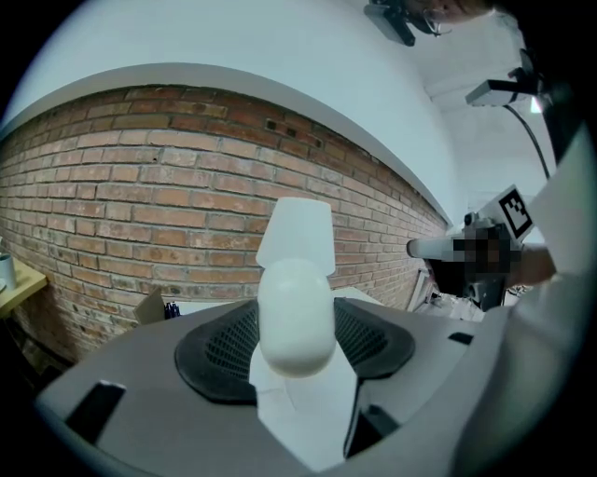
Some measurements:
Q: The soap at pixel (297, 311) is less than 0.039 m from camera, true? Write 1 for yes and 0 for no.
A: 0
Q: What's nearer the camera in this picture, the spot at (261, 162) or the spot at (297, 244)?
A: The spot at (297, 244) is nearer the lens.
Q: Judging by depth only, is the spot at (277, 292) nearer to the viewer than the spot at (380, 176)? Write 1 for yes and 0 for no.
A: 1
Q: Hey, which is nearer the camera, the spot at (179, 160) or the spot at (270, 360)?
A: It's the spot at (270, 360).
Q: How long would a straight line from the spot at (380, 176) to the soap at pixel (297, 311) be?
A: It's about 0.849 m.
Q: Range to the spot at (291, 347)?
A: 0.078 m or so.
